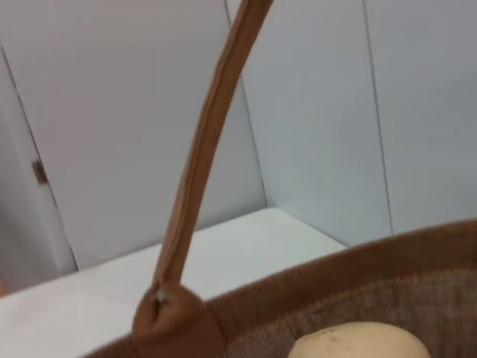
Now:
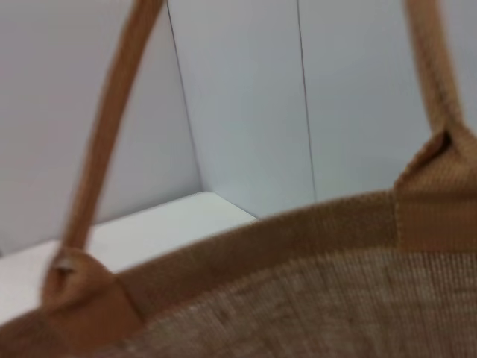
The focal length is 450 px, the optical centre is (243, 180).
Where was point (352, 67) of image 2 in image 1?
[430, 82]
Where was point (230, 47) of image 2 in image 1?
[297, 65]
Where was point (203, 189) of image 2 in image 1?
[268, 205]
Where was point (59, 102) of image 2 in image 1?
[133, 123]
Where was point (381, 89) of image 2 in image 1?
[465, 105]
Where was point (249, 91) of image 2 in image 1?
[317, 108]
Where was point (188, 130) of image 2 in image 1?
[253, 146]
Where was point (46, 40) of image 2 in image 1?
[121, 65]
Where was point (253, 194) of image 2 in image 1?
[320, 211]
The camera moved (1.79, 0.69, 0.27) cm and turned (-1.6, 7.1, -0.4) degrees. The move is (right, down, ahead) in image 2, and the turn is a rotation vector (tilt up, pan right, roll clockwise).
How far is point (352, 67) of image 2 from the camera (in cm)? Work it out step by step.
Match in image 1: (430, 82)
Lens distortion: small
With the camera's turn undone = (430, 82) rotated by (1.6, -7.1, 0.4) degrees = (369, 74)
Shift in x = 369 - 352 = 17 px
Pixels from centre = 369 - 243 = 126 px
Depth = (focal length * move right - pixels from centre * move ahead) / shift = (450 * 1.79 - 126 * 0.27) / 17 = (805.5 - 34.02) / 17 = 771.48 / 17 = 45.4 cm
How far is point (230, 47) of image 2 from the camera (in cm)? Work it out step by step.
Match in image 1: (297, 65)
Lens distortion: small
With the camera's turn undone = (297, 65) rotated by (1.6, -7.1, 0.4) degrees = (242, 53)
Shift in x = 242 - 230 = 12 px
Pixels from centre = 242 - 243 = -1 px
Depth = (focal length * move right - pixels from centre * move ahead) / shift = (450 * 1.79 - (-1) * 0.27) / 12 = (805.5 - (-0.27)) / 12 = 805.77 / 12 = 67.1 cm
